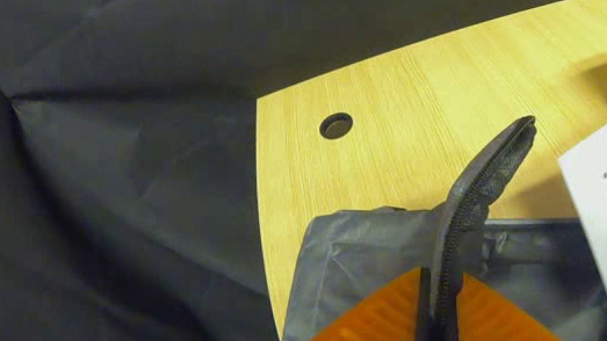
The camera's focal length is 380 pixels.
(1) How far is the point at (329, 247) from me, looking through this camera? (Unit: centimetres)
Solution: The point at (329, 247) sits about 45.1 centimetres away.
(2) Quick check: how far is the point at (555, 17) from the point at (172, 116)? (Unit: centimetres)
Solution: About 82.0 centimetres, straight-line.
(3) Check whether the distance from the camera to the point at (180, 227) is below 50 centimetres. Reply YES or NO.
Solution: NO
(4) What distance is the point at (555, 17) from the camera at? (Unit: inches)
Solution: That's 21.3 inches.
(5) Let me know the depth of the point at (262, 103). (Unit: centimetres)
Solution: Approximately 73.6 centimetres.
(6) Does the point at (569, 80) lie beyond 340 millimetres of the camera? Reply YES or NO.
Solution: YES
